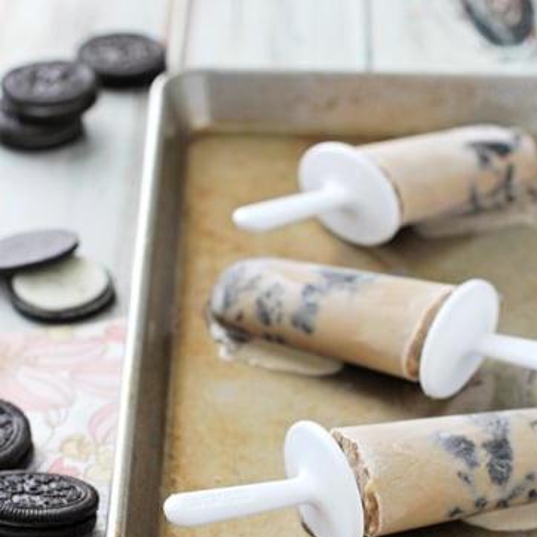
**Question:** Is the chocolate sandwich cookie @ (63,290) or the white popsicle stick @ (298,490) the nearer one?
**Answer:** The white popsicle stick.

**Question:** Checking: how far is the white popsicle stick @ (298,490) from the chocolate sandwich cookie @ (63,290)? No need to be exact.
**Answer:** Around 9 in.

